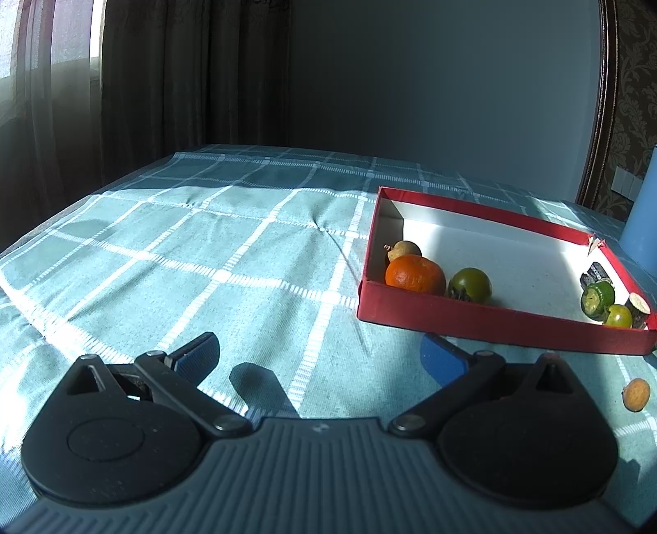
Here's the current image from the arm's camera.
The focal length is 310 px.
What's the range from the camera to the point at (x=104, y=95)? Report lengths in cm. Tell me briefly. Answer: The z-distance from the camera to the point at (x=104, y=95) is 53.6cm.
What's the range from the camera to the point at (x=214, y=483)? Report lengths in cm. Tell me briefly. Answer: The z-distance from the camera to the point at (x=214, y=483) is 4.1cm.
What's the range from the camera to the point at (x=226, y=134)? Report lengths in cm. Tell me briefly. Answer: The z-distance from the camera to the point at (x=226, y=134) is 94.8cm.
What's the range from the camera to the point at (x=260, y=155)? Report lengths in cm. Tell me briefly. Answer: The z-distance from the camera to the point at (x=260, y=155) is 57.7cm.
